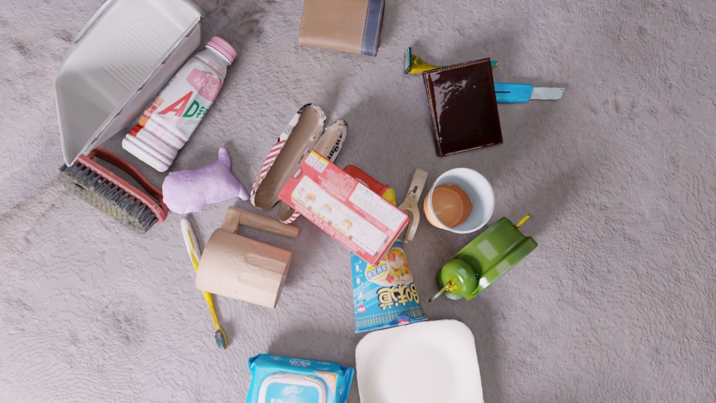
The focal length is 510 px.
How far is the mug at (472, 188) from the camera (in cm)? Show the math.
Edge pixels: (423, 200), (495, 200)
Real size across the view ≈ 9.3 cm
Size in the image = 495 - 423 = 72 px
Depth = focal length * real size / size in the image = 510 * 9.3 / 72 = 65.9 cm
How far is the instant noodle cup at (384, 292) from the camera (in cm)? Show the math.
Edge pixels: (396, 241), (413, 323)
Real size across the view ≈ 11.0 cm
Size in the image = sqrt((413 - 396)^2 + (323 - 241)^2) = 84 px
Depth = focal length * real size / size in the image = 510 * 11.0 / 84 = 66.8 cm
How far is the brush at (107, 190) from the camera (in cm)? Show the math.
Edge pixels: (64, 164), (160, 223)
Real size across the view ≈ 15.1 cm
Size in the image = sqrt((160 - 64)^2 + (223 - 164)^2) = 113 px
Depth = focal length * real size / size in the image = 510 * 15.1 / 113 = 68.2 cm
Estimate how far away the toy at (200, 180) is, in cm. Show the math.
Edge pixels: (167, 206), (233, 173)
Real size across the view ≈ 10.0 cm
Size in the image = sqrt((233 - 167)^2 + (206 - 173)^2) = 74 px
Depth = focal length * real size / size in the image = 510 * 10.0 / 74 = 68.9 cm
